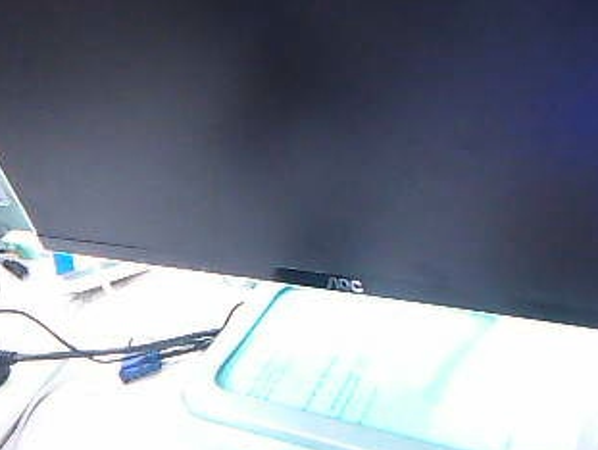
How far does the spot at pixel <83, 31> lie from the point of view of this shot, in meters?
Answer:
0.477
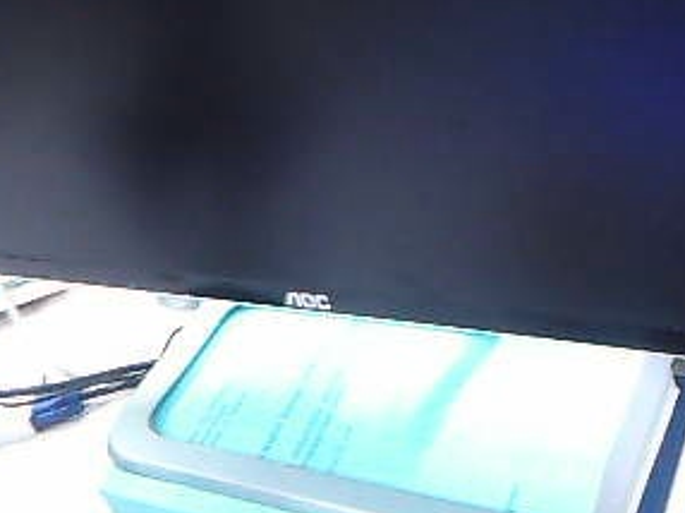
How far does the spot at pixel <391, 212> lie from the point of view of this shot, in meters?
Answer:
0.437
